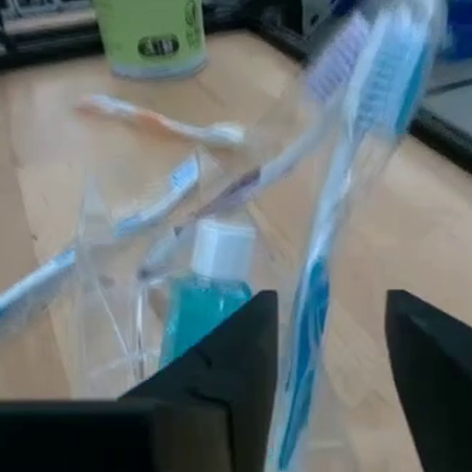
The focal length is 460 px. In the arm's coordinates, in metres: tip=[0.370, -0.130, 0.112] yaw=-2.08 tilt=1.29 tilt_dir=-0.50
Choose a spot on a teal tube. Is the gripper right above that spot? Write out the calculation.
Teal tube: at (203, 302)
Going straight down, the gripper lands: below the image
Error right in the image: about -0.043 m
Error up in the image: about 0.046 m
Image right, in the arm's axes = (cos(yaw), sin(yaw)) = (cos(-2.08), sin(-2.08)) = (-0.487, -0.873)
Image up, in the arm's axes = (-sin(yaw), cos(yaw)) = (0.873, -0.487)
Move = error right * image right + error up * image up = -0.043 * (-0.487, -0.873) + 0.046 * (0.873, -0.487) = (0.061, 0.015) m
Goal = tip + move = (0.370, -0.130) + (0.061, 0.015) = (0.431, -0.115) m
Length of the move = sqrt(0.061^2 + 0.015^2) = 0.063 m
Lined up (within 0.02 m)? 0.063 >= 0.02, so no
